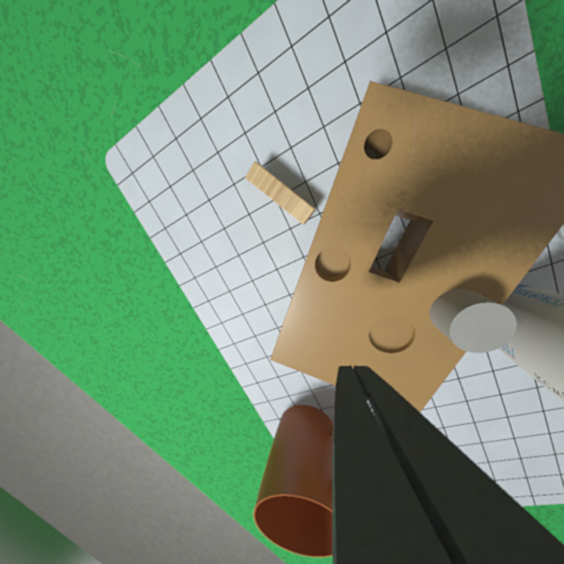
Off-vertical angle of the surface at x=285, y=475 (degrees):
2
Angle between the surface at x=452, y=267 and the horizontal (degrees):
0
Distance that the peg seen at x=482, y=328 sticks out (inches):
1
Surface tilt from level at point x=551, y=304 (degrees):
87
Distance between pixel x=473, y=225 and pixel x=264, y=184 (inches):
5
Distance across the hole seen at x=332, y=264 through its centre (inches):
1
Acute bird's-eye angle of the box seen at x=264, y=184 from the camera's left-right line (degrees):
37
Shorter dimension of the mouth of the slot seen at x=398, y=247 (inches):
1
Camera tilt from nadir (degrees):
20
